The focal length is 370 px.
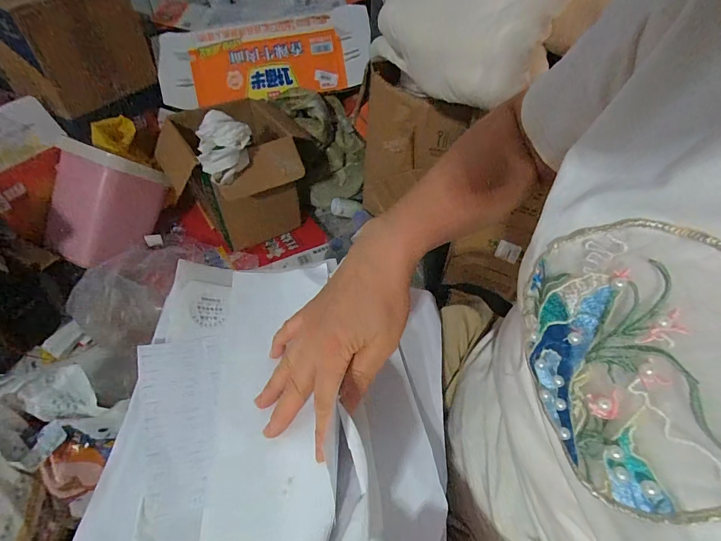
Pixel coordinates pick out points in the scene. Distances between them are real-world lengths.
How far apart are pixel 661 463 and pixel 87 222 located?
1163mm

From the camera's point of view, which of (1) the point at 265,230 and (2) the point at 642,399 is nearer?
(2) the point at 642,399

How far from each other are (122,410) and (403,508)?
19.55 inches

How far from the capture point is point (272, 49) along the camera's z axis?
45.36 inches

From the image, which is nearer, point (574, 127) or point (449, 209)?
point (574, 127)

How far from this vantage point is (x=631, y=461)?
5.56 inches

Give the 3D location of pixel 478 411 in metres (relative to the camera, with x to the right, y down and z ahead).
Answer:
(0.103, 0.123, 0.318)

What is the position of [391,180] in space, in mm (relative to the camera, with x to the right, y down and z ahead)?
(66, -191, 800)

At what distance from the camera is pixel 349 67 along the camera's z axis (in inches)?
45.71

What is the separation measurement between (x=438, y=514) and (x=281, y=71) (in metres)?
1.200

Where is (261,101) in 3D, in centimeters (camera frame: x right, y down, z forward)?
(-29.6, -50.6, 115.6)

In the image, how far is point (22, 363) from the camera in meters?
0.845

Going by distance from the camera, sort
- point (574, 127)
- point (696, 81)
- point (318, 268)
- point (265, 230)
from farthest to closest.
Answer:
1. point (265, 230)
2. point (318, 268)
3. point (574, 127)
4. point (696, 81)

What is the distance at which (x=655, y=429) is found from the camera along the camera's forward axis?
13.8 cm

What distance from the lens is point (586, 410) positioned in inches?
6.49

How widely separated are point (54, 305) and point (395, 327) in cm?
91.6

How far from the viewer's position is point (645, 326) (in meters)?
0.151

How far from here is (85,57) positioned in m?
0.931

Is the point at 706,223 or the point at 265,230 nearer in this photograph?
the point at 706,223

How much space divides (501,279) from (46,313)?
962mm

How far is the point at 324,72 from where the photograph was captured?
116.4 centimetres

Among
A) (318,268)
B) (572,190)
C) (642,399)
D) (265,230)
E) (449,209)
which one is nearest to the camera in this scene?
(642,399)

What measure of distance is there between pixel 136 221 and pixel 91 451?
61.9cm
